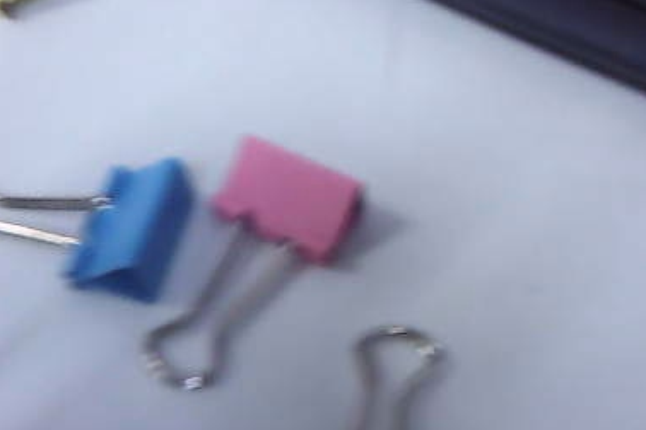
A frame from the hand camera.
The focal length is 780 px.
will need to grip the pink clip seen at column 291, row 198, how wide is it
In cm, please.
My estimate is 1.7 centimetres.
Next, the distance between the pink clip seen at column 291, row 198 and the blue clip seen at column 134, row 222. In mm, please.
The distance is about 29 millimetres.
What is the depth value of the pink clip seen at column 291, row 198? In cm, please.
Depth: 14.4 centimetres.
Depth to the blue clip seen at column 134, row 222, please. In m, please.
Roughly 0.138 metres from the viewpoint.
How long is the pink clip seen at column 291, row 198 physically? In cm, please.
About 2.6 centimetres, I think.
